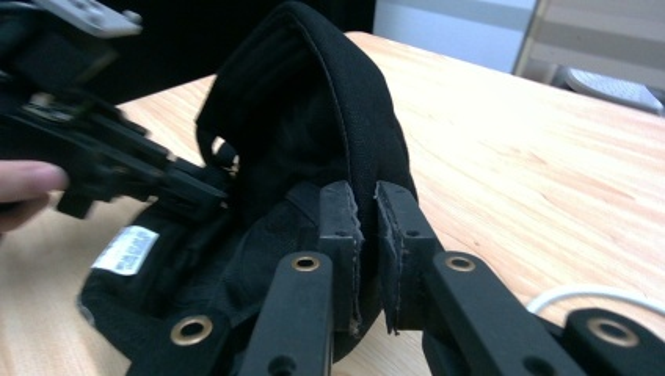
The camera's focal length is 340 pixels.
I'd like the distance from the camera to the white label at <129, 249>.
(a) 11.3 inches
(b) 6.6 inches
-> b
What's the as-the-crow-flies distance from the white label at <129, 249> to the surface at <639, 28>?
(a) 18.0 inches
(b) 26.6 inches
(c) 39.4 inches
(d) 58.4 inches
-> d
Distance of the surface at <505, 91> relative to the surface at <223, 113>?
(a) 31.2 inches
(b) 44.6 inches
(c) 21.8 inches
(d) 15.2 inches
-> d
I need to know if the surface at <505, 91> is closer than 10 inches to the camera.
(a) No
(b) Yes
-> a
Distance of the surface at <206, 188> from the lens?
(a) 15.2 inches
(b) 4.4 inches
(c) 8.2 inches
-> c
